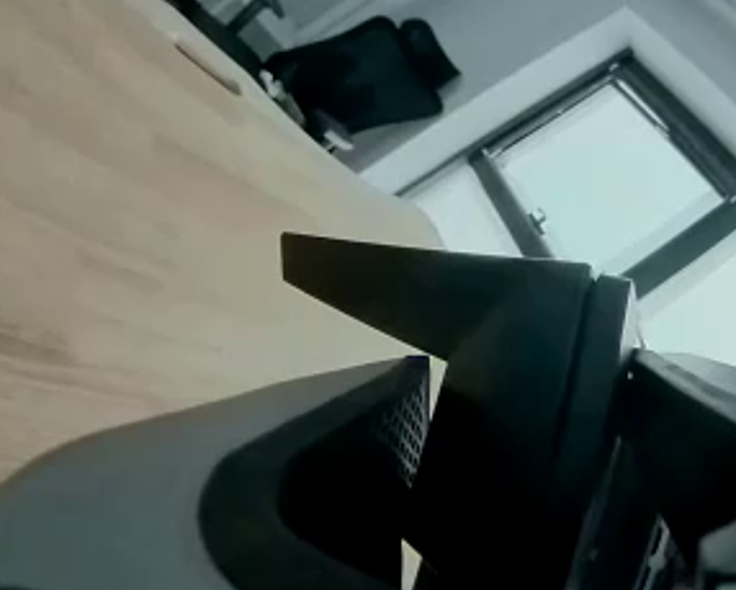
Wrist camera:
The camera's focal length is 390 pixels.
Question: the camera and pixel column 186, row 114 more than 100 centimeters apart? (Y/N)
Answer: N

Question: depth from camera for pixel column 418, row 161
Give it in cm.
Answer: about 165.1 centimeters

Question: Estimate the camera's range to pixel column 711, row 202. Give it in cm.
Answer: about 106.1 centimeters

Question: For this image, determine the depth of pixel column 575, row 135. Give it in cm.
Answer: about 143.0 centimeters

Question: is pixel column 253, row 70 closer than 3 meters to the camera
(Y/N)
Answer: Y

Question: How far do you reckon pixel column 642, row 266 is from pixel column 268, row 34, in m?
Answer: about 1.914 meters

